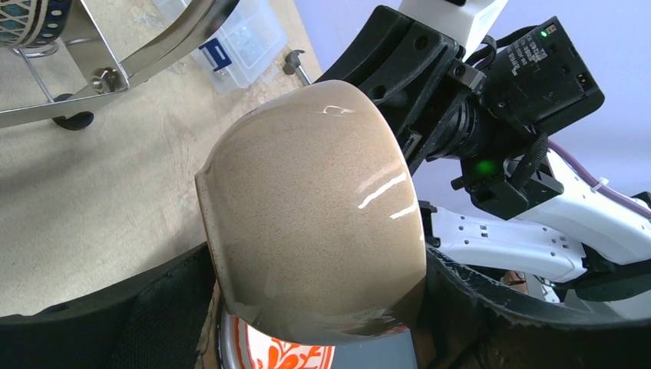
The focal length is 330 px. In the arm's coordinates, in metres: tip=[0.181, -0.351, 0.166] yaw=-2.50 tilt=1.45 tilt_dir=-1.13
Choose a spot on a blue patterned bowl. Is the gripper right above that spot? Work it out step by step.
Blue patterned bowl: pixel (32, 18)
Where the gripper would land: (110, 283)
Offset right in the image ≈ -0.109 m
Offset up in the image ≈ 0.065 m
Image right, in the arm's axes = (cos(yaw), sin(yaw)) = (cos(-2.50), sin(-2.50)) = (-0.801, -0.598)
Image up, in the arm's axes = (-sin(yaw), cos(yaw)) = (0.598, -0.801)
Move = offset right × image right + offset up × image up = -0.109 × (-0.801, -0.598) + 0.065 × (0.598, -0.801) = (0.126, 0.013) m
Goal = tip + move = (0.181, -0.351) + (0.126, 0.013) = (0.307, -0.338) m
Distance to move = √(0.126² + 0.013²) = 0.127 m
Lined up (within 0.02 m)? 0.127 ≥ 0.02, so no
